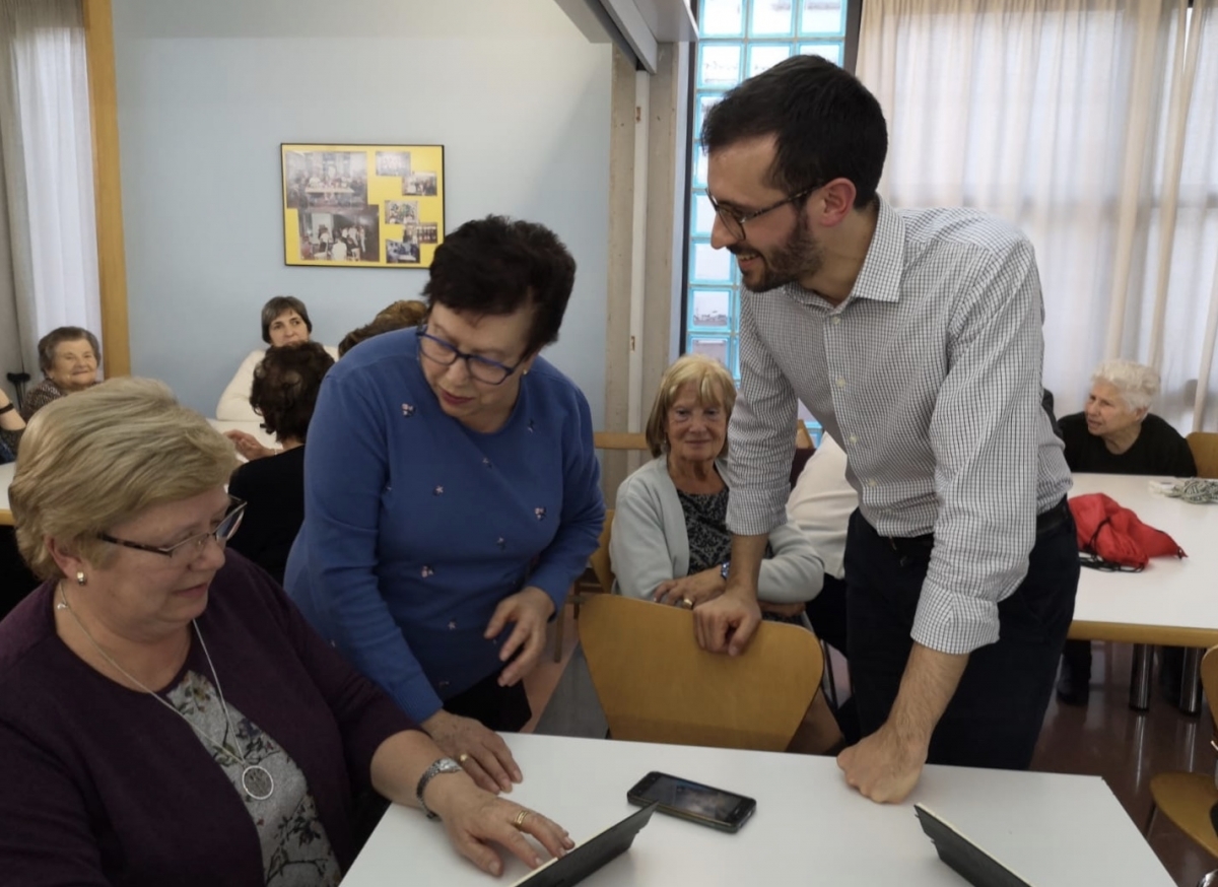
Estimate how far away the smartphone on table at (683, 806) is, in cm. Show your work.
Edge pixels: (633, 785), (749, 818)
Real size ≈ 16.0 cm
Size in pixels = √((749 - 633)² + (818 - 785)²) = 121 px
Focal length ≈ 980 px
Distance = focal length × real size / size in pixels = 980 × 16.0 / 121 = 129.6 cm
